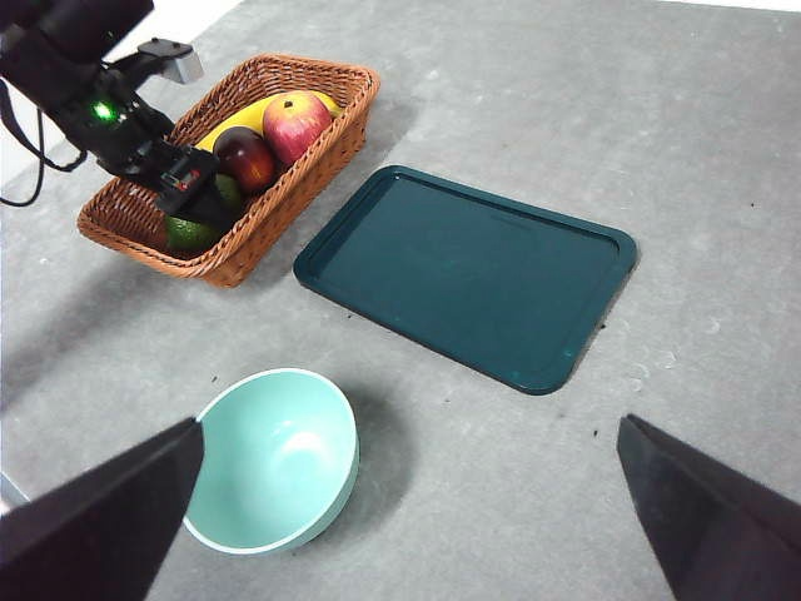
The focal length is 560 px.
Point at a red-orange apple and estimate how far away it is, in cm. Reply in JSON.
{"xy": [297, 123], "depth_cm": 53.5}
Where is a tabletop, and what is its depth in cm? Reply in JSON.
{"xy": [701, 251], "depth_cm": 44.1}
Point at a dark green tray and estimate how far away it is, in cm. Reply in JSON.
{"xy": [469, 269], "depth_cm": 47.5}
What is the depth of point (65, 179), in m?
0.696
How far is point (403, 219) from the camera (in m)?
0.527
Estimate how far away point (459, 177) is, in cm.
55.0
